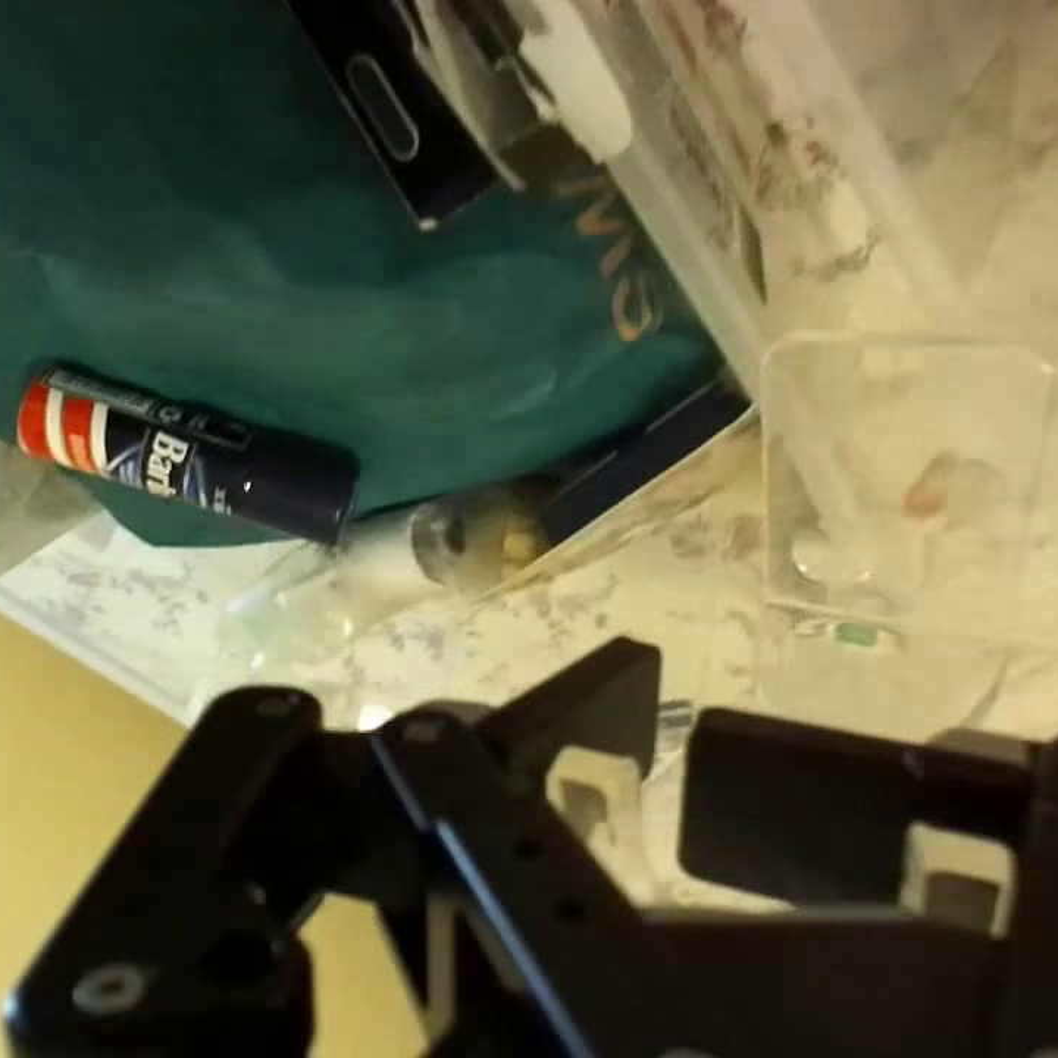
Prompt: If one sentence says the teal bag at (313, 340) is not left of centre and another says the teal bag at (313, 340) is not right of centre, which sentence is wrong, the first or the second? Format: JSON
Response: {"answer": "the first"}

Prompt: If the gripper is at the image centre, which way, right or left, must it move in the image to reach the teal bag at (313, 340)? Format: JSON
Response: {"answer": "left"}

